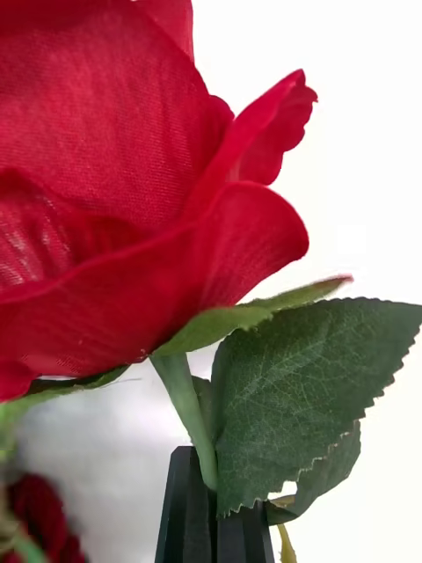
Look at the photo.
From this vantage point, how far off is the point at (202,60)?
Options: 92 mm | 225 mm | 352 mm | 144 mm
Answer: 144 mm
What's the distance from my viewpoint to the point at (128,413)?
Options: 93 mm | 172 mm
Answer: 172 mm
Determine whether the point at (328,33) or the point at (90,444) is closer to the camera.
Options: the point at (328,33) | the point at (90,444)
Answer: the point at (328,33)
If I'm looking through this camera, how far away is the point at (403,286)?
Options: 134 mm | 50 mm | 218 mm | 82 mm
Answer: 134 mm
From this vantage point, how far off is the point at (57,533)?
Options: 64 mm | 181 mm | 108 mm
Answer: 181 mm
